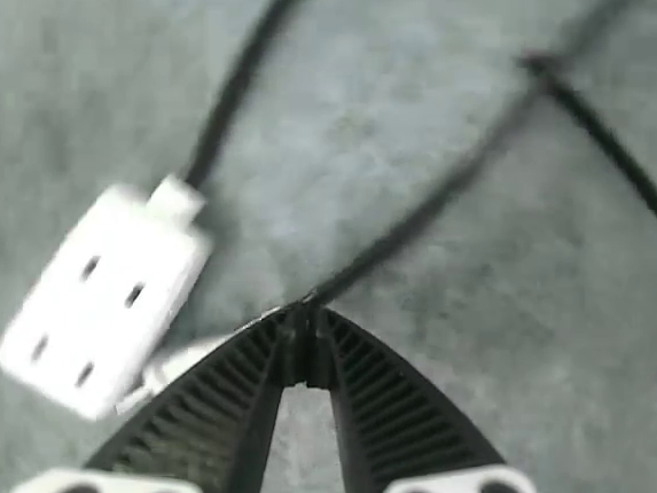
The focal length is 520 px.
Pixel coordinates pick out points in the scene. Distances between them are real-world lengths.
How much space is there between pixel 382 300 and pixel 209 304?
0.165 ft

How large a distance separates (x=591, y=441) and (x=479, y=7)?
12.8 cm

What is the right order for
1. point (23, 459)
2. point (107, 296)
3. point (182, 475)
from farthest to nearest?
point (23, 459) → point (107, 296) → point (182, 475)

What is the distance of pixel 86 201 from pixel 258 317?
61mm

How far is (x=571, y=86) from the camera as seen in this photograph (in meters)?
0.139

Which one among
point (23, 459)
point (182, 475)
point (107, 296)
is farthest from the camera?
point (23, 459)

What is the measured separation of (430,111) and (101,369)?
10.9cm

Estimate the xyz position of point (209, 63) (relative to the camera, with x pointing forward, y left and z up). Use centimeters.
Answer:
(15.1, 3.5, 5.3)

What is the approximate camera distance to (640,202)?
145 mm

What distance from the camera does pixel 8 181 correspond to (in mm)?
154

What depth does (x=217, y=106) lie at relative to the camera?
14.4 cm

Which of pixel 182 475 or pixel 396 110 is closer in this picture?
pixel 182 475

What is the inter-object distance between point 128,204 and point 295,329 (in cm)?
5.6

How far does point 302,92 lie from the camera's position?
0.458 ft

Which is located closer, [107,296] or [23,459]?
[107,296]

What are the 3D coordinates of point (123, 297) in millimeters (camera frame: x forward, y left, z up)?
(134, 52, -13)

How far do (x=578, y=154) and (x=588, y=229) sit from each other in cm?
2.1

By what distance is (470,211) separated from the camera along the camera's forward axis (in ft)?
0.478

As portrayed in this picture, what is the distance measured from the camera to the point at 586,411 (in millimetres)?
155

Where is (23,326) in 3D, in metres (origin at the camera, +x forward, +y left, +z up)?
(0.134, 0.078, -0.020)

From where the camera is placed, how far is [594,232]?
0.146m

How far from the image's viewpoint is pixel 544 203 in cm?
14.5

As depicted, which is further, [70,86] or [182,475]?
[70,86]
